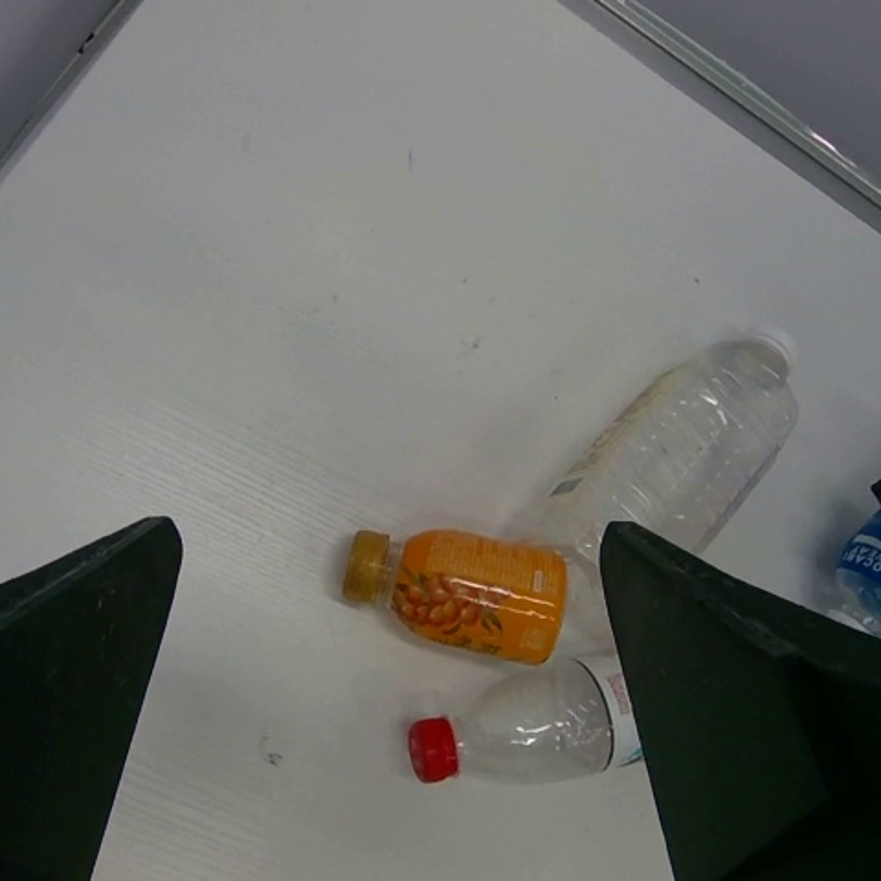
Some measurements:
[request] Should the robot plan a narrower path for the red cap at (430, 735) than for the orange bottle at (467, 591)?
[reply] yes
[request] Suppose the orange bottle at (467, 591) gets the label 'larger item' and the red cap at (430, 735) gets 'smaller item'. Is that labeling mistaken?
[reply] no
